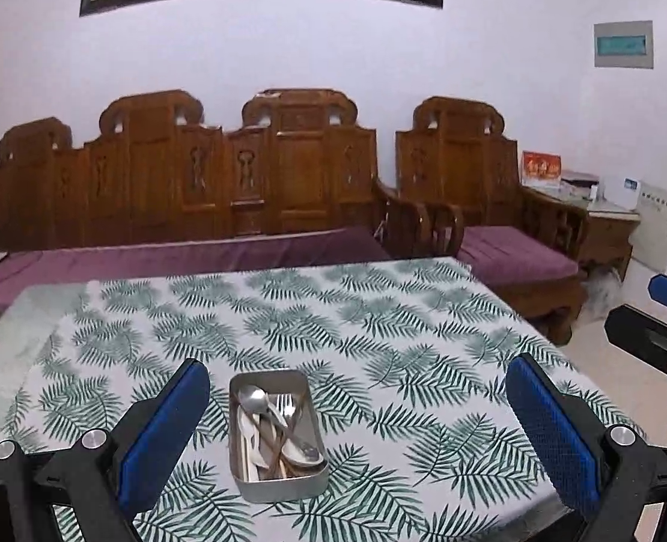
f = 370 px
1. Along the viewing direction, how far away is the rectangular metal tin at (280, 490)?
39.0 cm.
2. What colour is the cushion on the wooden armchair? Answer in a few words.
Purple or dark mauve
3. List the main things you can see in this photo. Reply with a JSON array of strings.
["table with a leaf-print cloth", "metal tray", "spoon", "fork", "carved wooden sofa", "wooden armchair", "seat cushions", "wooden side table", "wall panel box", "gripper fingers"]
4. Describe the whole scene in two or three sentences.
A table covered with a white cloth printed with green leaves stands in a room, with an open metal tray of cutlery on top. Behind it are a carved wooden sofa and a matching armchair against a plain white wall, with a small side table holding a few items on the right. Black and blue gripper fingers reach in from the lower left and right.
